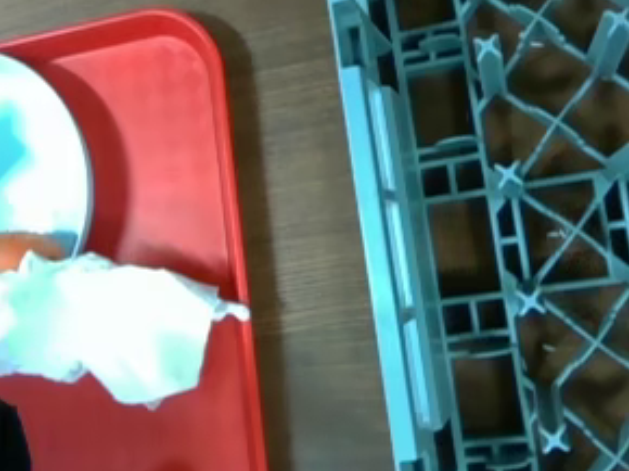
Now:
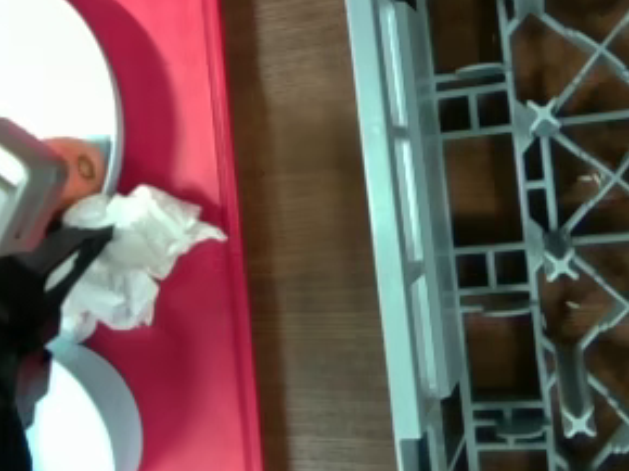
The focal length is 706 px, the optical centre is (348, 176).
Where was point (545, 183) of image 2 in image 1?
[517, 238]
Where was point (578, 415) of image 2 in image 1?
[553, 432]
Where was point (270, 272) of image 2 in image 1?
[275, 330]
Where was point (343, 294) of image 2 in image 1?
[343, 347]
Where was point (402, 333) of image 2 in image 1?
[397, 365]
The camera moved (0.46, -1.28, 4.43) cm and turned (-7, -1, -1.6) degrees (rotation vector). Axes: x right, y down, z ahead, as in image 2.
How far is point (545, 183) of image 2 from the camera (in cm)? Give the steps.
Same point in image 1: (517, 238)
Lens distortion: small
Corrected for the turn = (517, 238) rotated by (7, 1, 1.6) degrees = (529, 157)
Parallax in y = 157 - 183 = -26 px
Pixels from centre = 157 - 176 = -19 px
Depth = (focal length * move down - pixels from centre * move ahead) / parallax = (706 * (-1.28) - (-19) * 4.43) / (-26) = (-903.68 - (-84.17)) / (-26) = -819.51 / (-26) = 31.5 cm
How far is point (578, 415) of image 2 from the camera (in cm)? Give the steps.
Same point in image 1: (553, 432)
Lens distortion: small
Corrected for the turn = (553, 432) rotated by (7, 1, 1.6) degrees = (553, 345)
Parallax in y = 345 - 415 = -70 px
Pixels from centre = 345 - 176 = 169 px
Depth = (focal length * move down - pixels from centre * move ahead) / parallax = (706 * (-1.28) - 169 * 4.43) / (-70) = (-903.68 - 748.67) / (-70) = -1652.35 / (-70) = 23.6 cm
